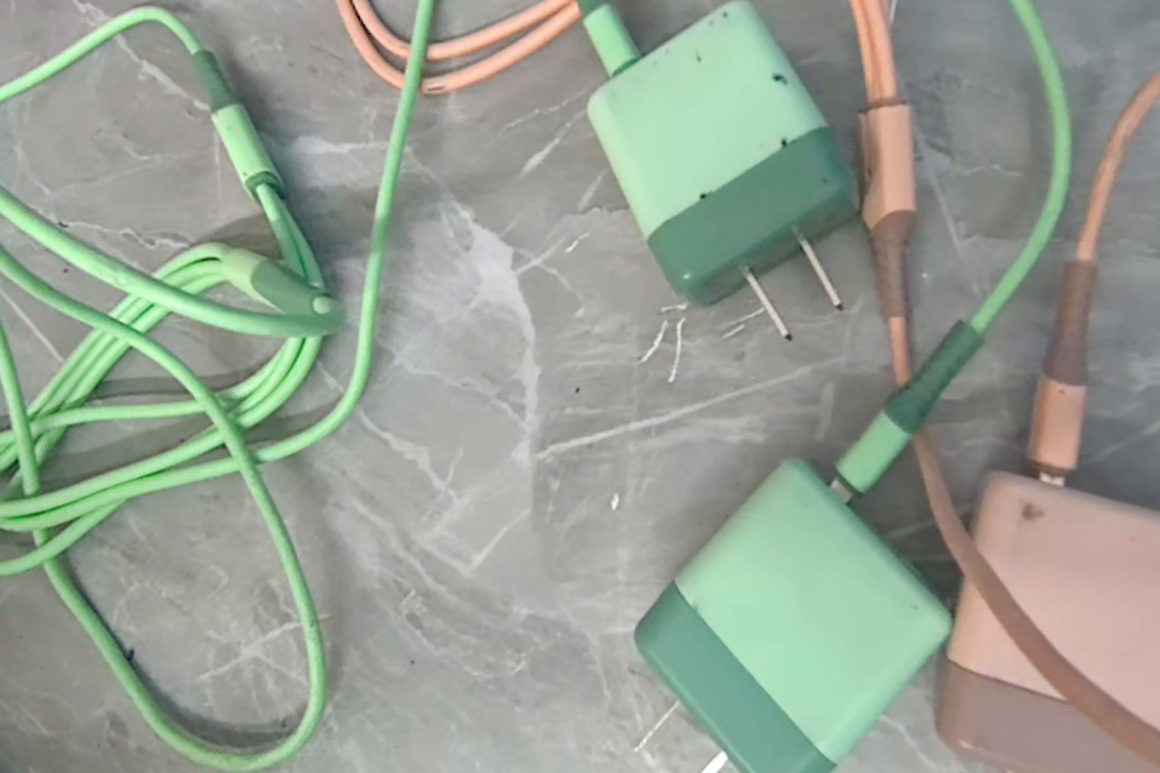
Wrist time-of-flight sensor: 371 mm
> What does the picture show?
Green and pinkish-orange chargers with matching cables lie on a grey marbled surface.
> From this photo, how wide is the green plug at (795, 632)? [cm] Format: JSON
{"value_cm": 4.6}
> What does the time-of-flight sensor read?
The time-of-flight sensor reads 371 mm.
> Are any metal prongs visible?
Yes, they are.
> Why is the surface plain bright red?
It isn't; it's grey and marbled.
